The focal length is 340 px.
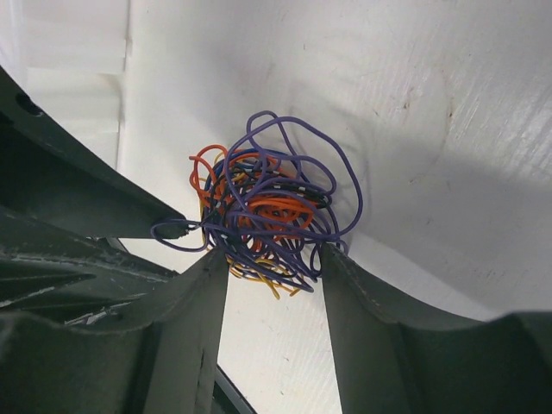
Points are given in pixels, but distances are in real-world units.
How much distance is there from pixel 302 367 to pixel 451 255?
0.116 meters

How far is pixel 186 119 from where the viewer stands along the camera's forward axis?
0.783 ft

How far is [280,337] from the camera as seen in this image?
208mm

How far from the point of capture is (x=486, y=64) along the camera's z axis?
10.9cm

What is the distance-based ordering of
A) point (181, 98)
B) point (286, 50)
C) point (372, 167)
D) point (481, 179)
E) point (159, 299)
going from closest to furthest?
1. point (159, 299)
2. point (481, 179)
3. point (372, 167)
4. point (286, 50)
5. point (181, 98)

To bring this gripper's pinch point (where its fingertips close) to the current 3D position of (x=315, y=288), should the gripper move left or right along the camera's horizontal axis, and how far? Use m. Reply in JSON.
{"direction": "right", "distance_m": 0.022}

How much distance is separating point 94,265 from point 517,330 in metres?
0.122

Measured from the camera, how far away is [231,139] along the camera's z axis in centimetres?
20.7

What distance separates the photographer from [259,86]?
18.3 centimetres

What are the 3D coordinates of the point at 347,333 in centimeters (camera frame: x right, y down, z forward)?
(2.1, 3.6, 9.9)

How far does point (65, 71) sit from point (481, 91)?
284 millimetres

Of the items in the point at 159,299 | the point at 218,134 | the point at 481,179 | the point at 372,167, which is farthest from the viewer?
the point at 218,134

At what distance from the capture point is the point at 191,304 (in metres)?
0.086

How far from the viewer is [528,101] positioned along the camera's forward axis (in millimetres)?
103

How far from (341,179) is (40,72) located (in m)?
0.240

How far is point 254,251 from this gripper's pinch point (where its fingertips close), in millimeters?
9

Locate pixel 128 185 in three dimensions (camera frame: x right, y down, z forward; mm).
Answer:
(-63, -11, 143)

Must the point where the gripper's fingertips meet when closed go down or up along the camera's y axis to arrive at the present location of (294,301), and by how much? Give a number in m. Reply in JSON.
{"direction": "down", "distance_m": 0.034}

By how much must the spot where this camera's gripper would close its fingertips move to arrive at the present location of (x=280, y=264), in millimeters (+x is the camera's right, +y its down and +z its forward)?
(3, 7, 7)

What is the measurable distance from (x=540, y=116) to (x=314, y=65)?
0.092 m

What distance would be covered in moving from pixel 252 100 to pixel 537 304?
158mm

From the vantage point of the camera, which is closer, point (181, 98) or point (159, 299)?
point (159, 299)

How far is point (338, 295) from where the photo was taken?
111 mm

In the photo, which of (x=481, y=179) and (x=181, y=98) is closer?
(x=481, y=179)

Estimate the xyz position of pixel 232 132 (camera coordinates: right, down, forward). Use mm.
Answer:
(-27, -48, 205)

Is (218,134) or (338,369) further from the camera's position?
(218,134)

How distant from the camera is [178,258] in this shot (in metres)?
0.287
